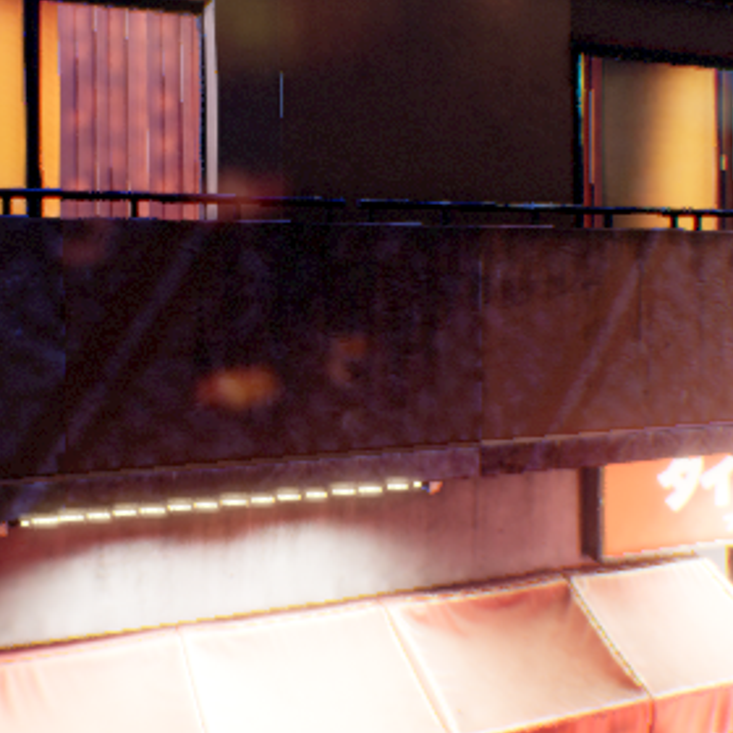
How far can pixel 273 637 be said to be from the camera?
486 centimetres

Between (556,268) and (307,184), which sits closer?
(556,268)

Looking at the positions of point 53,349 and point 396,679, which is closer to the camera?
point 53,349

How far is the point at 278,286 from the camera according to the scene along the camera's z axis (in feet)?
12.1

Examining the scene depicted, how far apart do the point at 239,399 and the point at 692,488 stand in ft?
12.9

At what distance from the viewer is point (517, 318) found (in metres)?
4.31

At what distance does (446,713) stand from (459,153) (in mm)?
3407

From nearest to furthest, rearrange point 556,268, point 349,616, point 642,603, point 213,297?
1. point 213,297
2. point 556,268
3. point 349,616
4. point 642,603

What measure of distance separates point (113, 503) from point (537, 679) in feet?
9.96

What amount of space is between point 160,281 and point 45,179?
6.31 ft

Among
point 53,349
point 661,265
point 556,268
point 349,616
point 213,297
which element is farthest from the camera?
point 349,616

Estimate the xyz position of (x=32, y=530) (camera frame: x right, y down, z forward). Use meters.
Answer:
(-1.78, 0.86, 4.29)

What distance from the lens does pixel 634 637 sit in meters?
5.74

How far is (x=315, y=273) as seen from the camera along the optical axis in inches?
148

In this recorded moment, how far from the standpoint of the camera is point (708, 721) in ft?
18.2

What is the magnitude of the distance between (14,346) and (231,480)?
1.11 meters

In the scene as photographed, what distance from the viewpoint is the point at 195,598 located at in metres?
4.75

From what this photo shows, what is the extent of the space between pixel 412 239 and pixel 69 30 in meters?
2.56

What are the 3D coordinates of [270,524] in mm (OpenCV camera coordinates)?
(-587, 910, 4941)

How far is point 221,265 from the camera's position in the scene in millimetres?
3557

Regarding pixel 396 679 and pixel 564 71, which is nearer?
pixel 396 679

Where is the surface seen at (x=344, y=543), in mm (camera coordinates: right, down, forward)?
(-171, 1046, 5178)

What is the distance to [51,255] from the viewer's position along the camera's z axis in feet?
10.5
